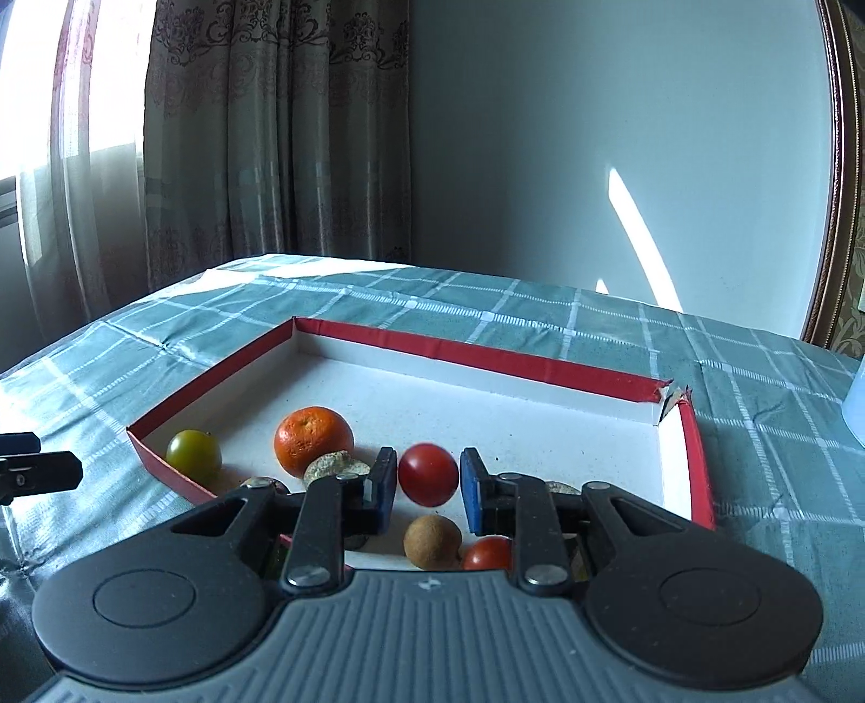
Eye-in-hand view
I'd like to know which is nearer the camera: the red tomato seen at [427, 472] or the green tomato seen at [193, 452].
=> red tomato
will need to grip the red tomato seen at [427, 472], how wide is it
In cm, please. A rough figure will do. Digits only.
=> 2
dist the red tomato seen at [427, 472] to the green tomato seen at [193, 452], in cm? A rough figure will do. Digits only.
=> 15
